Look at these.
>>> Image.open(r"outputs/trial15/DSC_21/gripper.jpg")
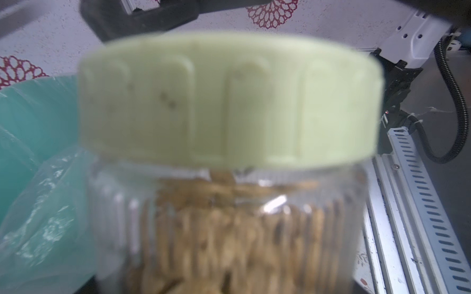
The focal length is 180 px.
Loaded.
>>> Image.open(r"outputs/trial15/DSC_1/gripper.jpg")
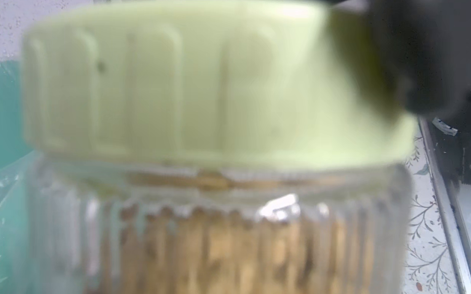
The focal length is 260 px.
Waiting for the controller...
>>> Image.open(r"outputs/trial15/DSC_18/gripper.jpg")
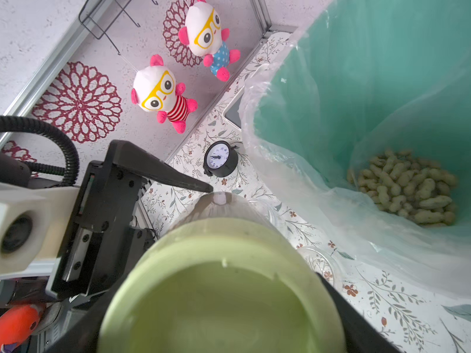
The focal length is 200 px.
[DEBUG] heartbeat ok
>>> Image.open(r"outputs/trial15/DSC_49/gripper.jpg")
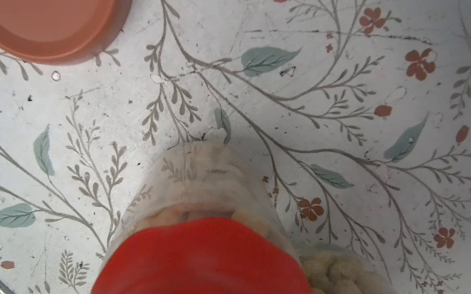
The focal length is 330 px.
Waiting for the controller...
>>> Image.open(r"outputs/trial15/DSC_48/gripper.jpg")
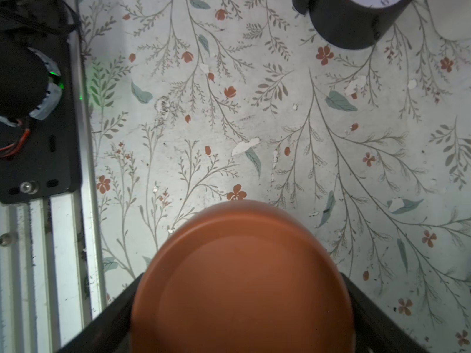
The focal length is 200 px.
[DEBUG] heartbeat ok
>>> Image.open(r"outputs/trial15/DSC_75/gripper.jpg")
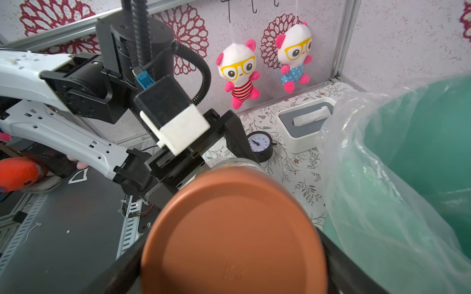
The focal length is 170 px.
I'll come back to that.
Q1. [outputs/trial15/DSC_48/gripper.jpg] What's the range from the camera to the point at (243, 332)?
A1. Estimated at 6.7 centimeters.

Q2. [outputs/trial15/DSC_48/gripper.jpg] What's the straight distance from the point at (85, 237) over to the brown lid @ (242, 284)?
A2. Straight line: 19.4 centimeters.

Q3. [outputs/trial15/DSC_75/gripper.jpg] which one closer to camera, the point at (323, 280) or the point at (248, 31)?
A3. That would be the point at (323, 280).

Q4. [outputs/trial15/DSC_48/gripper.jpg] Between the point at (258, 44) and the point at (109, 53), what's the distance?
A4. Straight line: 15.7 centimeters.

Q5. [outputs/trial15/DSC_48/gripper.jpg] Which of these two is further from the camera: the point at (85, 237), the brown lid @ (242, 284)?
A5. I think the point at (85, 237).

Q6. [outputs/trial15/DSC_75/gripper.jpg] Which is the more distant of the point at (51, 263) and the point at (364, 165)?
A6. The point at (51, 263) is more distant.

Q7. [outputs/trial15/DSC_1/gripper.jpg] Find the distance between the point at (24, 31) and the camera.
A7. Somewhere near 51.0 centimeters.

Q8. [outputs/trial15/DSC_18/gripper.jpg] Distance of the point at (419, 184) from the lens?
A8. 29.8 centimeters from the camera.

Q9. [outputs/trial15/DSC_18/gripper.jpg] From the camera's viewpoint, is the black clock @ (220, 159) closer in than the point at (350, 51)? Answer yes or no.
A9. No

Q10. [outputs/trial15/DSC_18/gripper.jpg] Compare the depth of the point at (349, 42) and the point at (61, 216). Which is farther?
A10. The point at (349, 42) is further.

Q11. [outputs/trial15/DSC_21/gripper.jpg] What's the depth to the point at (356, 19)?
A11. Depth: 57.9 centimeters.

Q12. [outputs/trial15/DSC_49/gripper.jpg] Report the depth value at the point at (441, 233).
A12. Its depth is about 22.5 centimeters.

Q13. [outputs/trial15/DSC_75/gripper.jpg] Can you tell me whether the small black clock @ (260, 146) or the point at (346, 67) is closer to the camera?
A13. Pretty sure it's the small black clock @ (260, 146).

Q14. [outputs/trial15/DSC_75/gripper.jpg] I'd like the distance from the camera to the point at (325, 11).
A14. It's about 56.6 centimeters away.

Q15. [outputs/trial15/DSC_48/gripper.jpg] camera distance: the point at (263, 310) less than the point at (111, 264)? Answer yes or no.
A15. Yes

